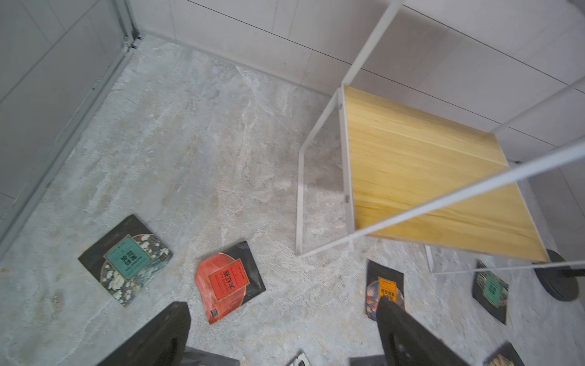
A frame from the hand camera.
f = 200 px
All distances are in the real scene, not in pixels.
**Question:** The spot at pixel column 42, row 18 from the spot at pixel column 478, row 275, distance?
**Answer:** Approx. 0.842 m

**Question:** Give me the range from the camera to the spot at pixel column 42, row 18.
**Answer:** Approx. 0.280 m

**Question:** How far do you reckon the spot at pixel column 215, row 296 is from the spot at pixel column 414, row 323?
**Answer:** Approx. 0.271 m

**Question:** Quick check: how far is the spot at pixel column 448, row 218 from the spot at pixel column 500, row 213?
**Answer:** Approx. 0.096 m

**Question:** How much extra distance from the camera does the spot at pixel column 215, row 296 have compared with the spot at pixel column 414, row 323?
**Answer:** Approx. 0.212 m

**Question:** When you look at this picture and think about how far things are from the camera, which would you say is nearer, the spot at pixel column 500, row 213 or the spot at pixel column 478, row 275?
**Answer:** The spot at pixel column 500, row 213

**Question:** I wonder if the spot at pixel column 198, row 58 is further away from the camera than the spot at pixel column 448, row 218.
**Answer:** Yes

